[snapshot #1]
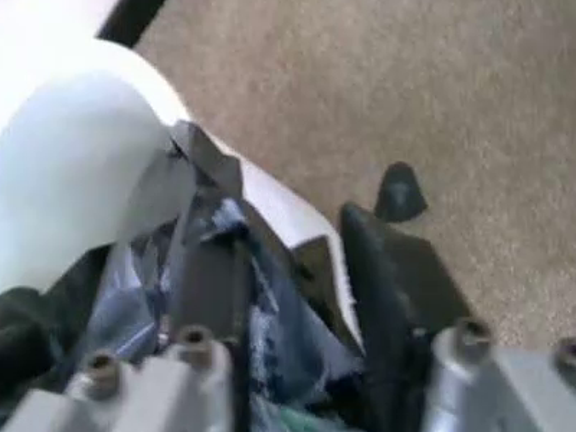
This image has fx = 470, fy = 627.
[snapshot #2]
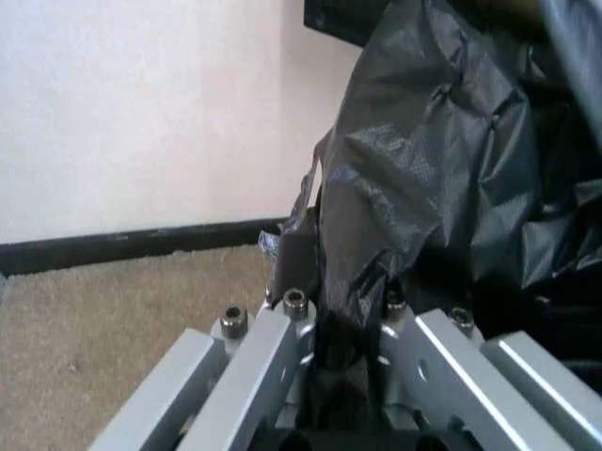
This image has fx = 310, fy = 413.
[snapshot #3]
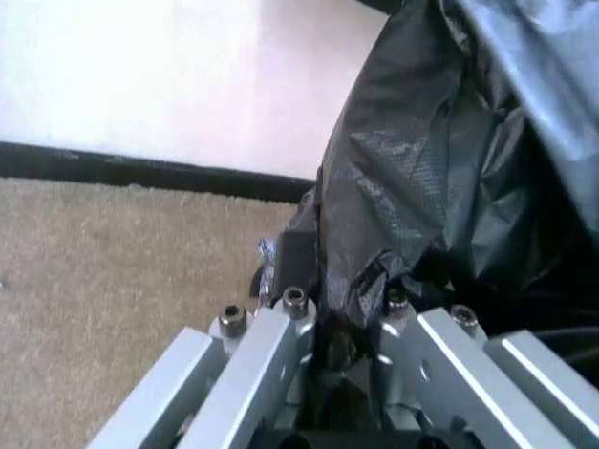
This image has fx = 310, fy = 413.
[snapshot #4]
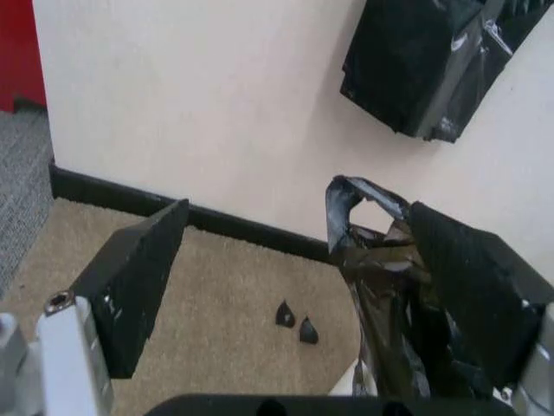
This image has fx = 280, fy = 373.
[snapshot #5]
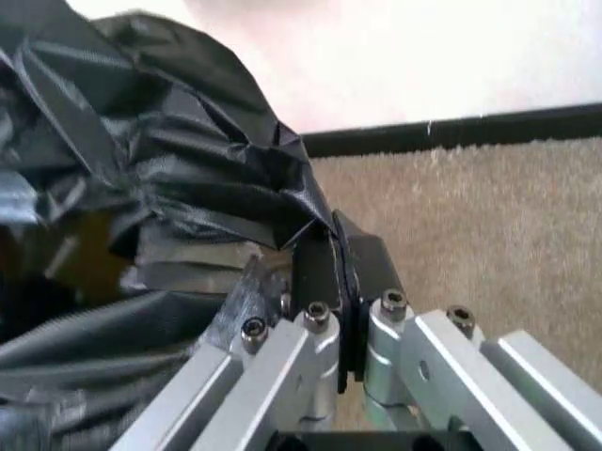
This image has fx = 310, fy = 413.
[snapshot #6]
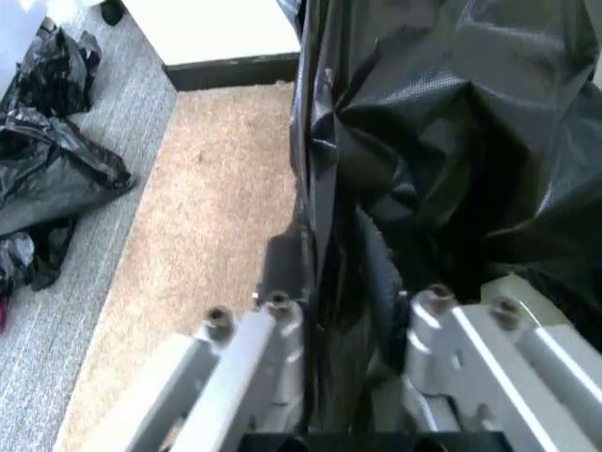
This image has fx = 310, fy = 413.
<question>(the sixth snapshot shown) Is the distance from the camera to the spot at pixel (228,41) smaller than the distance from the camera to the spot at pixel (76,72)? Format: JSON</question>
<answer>{"result": true}</answer>
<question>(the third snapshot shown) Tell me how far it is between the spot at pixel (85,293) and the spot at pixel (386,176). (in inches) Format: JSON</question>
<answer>{"result_in": 19.5}</answer>
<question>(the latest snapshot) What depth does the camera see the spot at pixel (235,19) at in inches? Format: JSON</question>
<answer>{"result_in": 21.2}</answer>
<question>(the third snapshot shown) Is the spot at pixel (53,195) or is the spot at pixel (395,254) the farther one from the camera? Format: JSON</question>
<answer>{"result": "spot at pixel (53,195)"}</answer>
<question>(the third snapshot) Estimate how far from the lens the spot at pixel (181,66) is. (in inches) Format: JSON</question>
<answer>{"result_in": 16.1}</answer>
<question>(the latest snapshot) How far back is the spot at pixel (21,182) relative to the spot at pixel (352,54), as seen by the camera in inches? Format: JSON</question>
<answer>{"result_in": 19.0}</answer>
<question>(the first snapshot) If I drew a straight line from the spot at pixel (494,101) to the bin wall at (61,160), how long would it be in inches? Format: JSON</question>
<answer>{"result_in": 14.1}</answer>
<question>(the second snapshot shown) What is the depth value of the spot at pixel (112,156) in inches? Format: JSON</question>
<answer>{"result_in": 16.5}</answer>
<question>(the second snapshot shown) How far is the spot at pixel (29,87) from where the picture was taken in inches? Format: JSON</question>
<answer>{"result_in": 13.3}</answer>
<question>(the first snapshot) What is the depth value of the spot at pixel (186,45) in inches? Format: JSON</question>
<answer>{"result_in": 23.4}</answer>
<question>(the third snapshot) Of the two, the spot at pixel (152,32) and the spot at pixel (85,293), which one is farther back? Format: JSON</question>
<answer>{"result": "spot at pixel (85,293)"}</answer>
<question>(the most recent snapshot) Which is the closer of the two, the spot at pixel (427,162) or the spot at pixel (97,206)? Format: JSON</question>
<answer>{"result": "spot at pixel (427,162)"}</answer>
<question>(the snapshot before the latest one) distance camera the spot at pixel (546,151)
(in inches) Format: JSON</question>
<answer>{"result_in": 19.2}</answer>
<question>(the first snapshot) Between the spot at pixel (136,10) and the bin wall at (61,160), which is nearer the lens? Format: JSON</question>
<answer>{"result": "bin wall at (61,160)"}</answer>
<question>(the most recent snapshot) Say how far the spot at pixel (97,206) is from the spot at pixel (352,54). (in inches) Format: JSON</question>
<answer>{"result_in": 28.2}</answer>
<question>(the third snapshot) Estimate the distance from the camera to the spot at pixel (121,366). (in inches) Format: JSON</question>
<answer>{"result_in": 16.6}</answer>
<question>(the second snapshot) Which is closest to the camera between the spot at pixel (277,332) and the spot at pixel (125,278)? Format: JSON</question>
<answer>{"result": "spot at pixel (277,332)"}</answer>
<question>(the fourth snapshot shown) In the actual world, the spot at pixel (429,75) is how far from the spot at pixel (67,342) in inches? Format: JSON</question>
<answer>{"result_in": 17.6}</answer>
